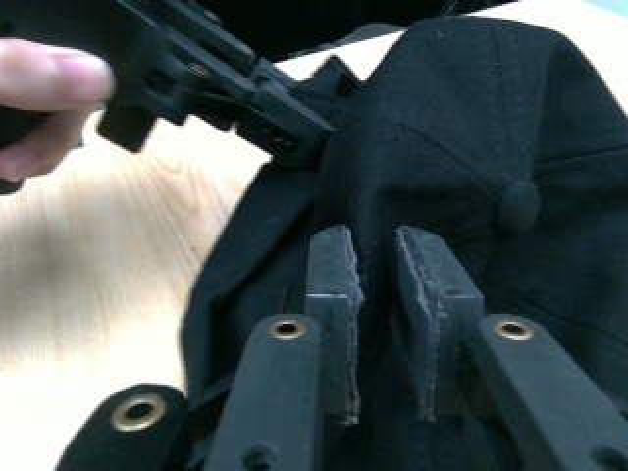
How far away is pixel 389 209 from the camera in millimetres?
117

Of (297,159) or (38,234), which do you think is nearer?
(297,159)

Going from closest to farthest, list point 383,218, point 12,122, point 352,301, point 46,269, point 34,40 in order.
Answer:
point 352,301 → point 383,218 → point 34,40 → point 12,122 → point 46,269

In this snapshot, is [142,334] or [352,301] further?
[142,334]

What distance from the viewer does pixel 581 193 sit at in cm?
15.3

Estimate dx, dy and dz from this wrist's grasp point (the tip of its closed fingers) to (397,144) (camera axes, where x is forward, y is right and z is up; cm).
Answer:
(0.8, 0.9, 3.2)

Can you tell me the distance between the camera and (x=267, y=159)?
28.3 centimetres

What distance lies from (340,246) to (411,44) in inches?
3.41

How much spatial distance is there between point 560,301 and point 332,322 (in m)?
0.113

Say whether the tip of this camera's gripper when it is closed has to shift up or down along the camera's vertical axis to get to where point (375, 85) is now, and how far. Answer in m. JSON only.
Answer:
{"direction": "up", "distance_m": 0.054}

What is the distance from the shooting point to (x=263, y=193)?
0.622 ft

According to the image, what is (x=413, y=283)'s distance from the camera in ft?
0.278

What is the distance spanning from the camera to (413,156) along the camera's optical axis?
0.120 meters

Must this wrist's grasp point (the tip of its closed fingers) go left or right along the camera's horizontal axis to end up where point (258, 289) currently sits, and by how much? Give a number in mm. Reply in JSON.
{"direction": "left", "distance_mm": 37}

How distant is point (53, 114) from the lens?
16.9 cm

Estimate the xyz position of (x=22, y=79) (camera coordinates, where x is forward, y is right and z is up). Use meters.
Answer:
(0.136, -0.089, 0.048)

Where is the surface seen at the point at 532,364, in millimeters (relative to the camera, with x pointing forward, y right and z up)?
(60, 32, -19)

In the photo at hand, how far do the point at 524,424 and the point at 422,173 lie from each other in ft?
0.265

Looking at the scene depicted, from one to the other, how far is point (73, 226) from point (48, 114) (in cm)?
9.7

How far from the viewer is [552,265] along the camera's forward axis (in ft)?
0.502

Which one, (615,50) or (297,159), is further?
(615,50)

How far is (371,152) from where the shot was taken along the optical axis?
0.117m

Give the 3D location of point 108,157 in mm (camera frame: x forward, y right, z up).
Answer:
(290, -136, 52)

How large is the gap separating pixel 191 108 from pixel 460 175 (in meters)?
0.094

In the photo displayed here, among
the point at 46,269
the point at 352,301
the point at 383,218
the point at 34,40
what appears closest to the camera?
the point at 352,301

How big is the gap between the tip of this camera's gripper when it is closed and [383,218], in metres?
0.012

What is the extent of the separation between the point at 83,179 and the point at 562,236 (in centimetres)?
27.1
